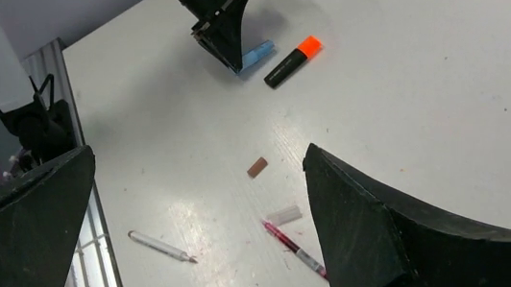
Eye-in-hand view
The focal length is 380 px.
Input: Relative to the slim pale pen at [138, 237], is steering to the left a move toward or away from it?
Output: Toward
Input: If the red pen at [271, 227] tows the slim pale pen at [138, 237] behind it, which way is the pair heading in the image, right or left?
Output: Right
Input: Suppose the red pen at [271, 227] were carried across to the other side of the gripper. Would the gripper then be to the right of it, as the camera sees it?
Output: Yes
